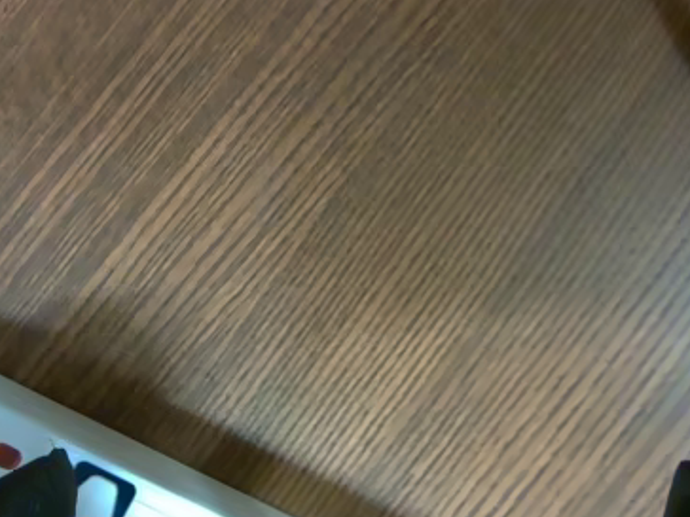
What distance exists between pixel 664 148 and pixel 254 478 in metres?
0.14

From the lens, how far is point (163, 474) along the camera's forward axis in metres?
0.15

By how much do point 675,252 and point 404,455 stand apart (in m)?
0.09

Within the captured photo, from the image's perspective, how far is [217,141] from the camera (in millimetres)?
165

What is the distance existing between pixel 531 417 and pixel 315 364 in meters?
0.06

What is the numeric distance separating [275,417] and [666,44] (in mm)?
144

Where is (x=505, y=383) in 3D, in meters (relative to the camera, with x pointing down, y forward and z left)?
(0.033, 0.161, -0.043)

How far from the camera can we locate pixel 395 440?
0.531 feet

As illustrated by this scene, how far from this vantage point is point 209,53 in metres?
0.17

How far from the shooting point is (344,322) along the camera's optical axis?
163 millimetres

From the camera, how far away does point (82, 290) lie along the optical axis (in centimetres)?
16.6

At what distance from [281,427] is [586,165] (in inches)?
4.21

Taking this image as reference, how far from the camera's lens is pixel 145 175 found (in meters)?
0.17

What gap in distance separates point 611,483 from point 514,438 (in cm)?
2.9

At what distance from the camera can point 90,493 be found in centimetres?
14.3

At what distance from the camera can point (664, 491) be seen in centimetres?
15.9

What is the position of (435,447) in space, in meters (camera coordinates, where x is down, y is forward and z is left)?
(0.050, 0.162, -0.024)

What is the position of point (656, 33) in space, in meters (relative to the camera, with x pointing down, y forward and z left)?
(-0.061, 0.161, -0.084)
